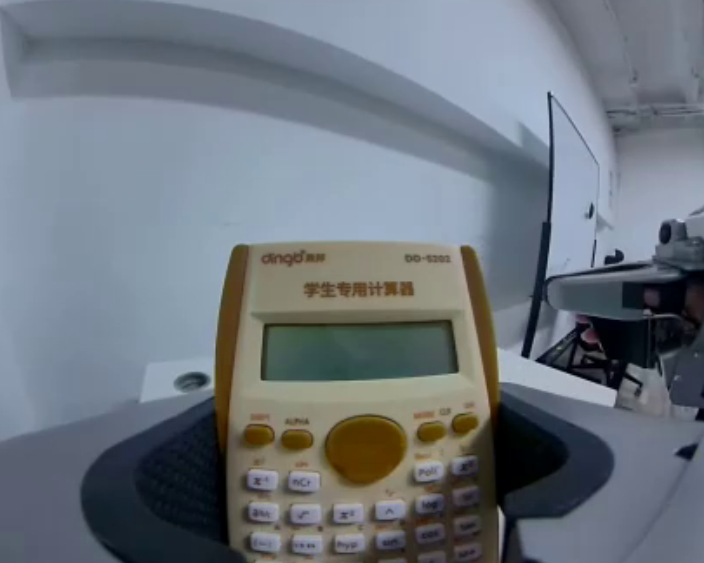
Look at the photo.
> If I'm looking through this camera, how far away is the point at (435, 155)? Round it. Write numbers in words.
Thirty-six inches
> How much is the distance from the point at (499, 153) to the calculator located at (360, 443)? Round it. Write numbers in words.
Fifty-eight inches
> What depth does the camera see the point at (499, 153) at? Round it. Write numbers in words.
Forty-four inches
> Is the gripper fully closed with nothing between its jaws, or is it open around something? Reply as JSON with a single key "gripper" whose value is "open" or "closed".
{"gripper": "open"}
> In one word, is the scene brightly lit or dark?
Bright
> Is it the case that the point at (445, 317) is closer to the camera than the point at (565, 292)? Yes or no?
Yes
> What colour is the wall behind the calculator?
White
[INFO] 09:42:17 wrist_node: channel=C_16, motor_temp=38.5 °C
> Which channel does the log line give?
C_16
